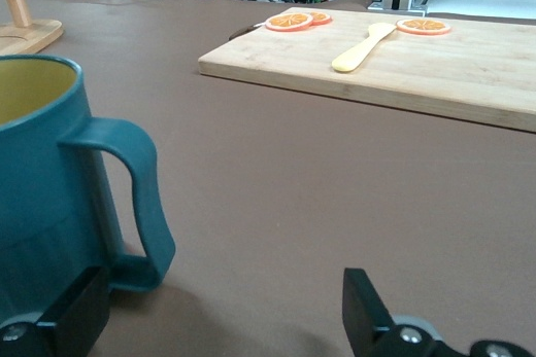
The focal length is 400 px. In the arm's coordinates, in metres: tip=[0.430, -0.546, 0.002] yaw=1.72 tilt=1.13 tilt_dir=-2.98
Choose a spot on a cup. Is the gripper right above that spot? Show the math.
Cup: pixel (1, 199)
Going straight down, the gripper lands at: (227, 310)
Error right in the picture ≈ -0.066 m
Error up in the picture ≈ -0.012 m (measured in the arm's xy plane; from this camera angle, the point appears above the landing spot)
Picture right, in the arm's axes = (cos(yaw), sin(yaw)) = (cos(1.72), sin(1.72)) = (-0.149, 0.989)
Picture up, in the arm's axes = (-sin(yaw), cos(yaw)) = (-0.989, -0.149)
Move = error right × picture right + error up × picture up = -0.066 × (-0.149, 0.989) + (-0.012) × (-0.989, -0.149) = (0.022, -0.063) m
Target = tip + move = (0.430, -0.546) + (0.022, -0.063) = (0.452, -0.609) m
Length of the move = √(0.022² + (-0.063)²) = 0.067 m
Lined up (within 0.02 m)? 0.067 ≥ 0.02, so no
